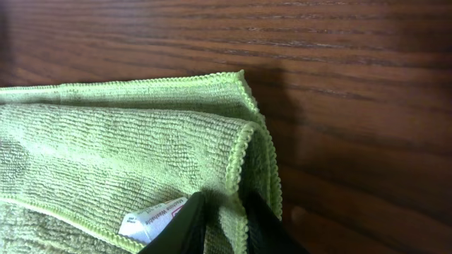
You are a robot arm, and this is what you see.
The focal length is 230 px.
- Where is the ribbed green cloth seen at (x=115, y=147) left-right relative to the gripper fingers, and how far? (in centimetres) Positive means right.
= -5.6
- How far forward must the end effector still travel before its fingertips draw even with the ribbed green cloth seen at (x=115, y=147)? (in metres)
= 0.030
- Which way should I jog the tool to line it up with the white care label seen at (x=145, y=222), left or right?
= left
